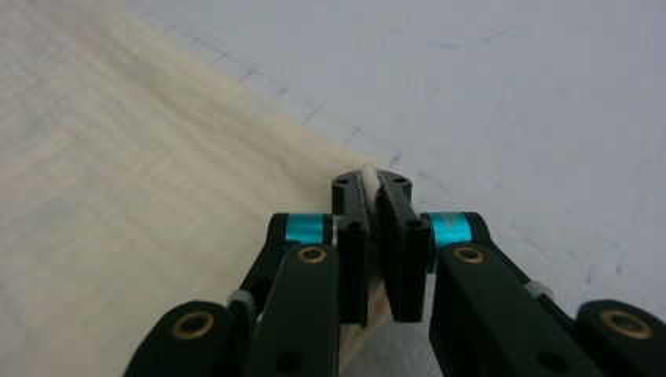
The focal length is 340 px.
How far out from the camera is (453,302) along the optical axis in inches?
2.53

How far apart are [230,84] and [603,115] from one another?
0.502 ft

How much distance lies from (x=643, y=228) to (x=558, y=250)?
0.030 m

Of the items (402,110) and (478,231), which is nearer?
(478,231)

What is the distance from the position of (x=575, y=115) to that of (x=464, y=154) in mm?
50

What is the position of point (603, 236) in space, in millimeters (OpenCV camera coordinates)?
(87, 16, 109)

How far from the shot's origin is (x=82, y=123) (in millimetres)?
145

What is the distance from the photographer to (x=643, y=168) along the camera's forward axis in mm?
121

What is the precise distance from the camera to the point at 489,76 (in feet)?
0.481

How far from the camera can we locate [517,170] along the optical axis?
4.83 inches

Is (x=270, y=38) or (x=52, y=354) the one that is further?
(x=270, y=38)

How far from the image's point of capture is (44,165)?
134 mm

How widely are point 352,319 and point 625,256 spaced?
0.091m

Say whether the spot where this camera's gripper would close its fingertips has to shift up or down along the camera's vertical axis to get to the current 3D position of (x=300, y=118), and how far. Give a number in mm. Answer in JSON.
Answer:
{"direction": "up", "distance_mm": 35}

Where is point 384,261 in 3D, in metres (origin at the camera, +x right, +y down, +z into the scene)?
(0.013, 0.019, 0.089)

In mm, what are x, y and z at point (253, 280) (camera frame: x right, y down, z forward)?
(-17, 19, 72)

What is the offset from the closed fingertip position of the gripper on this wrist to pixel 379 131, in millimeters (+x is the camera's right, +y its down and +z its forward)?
(10, -29, 22)

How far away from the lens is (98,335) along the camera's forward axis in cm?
10.2

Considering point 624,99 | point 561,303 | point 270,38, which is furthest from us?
point 270,38

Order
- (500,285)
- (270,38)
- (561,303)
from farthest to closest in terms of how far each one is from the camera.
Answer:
(270,38)
(561,303)
(500,285)

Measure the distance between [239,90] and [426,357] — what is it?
12.2cm

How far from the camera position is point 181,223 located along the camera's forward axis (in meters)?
0.119

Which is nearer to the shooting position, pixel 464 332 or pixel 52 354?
pixel 464 332

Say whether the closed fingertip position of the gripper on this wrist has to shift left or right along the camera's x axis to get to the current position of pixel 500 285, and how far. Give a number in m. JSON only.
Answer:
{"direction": "right", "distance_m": 0.021}

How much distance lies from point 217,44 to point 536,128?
147mm

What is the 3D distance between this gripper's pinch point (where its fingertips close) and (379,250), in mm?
24

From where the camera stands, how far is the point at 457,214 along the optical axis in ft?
0.275
